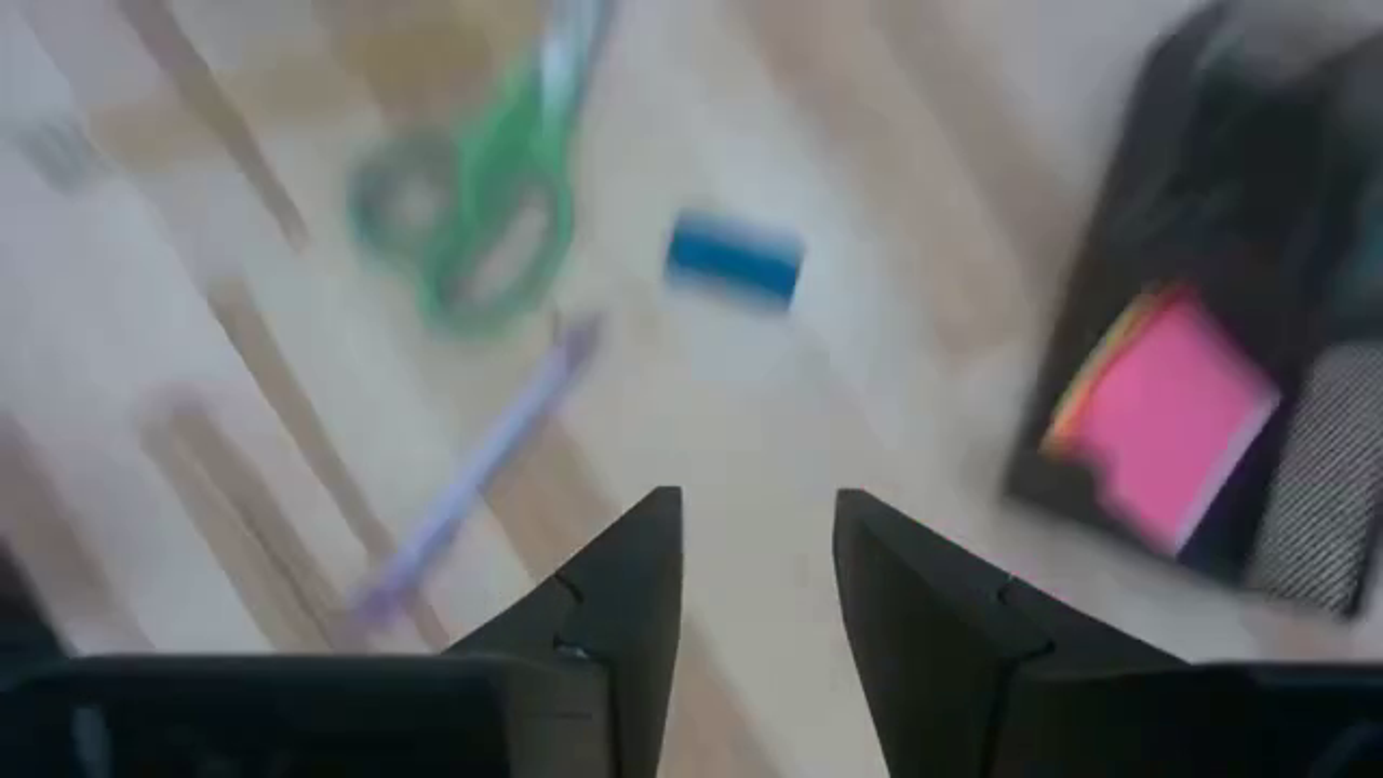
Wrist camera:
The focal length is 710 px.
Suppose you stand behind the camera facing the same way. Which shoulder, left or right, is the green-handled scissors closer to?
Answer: left
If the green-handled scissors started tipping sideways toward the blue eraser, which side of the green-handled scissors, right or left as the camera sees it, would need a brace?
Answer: right
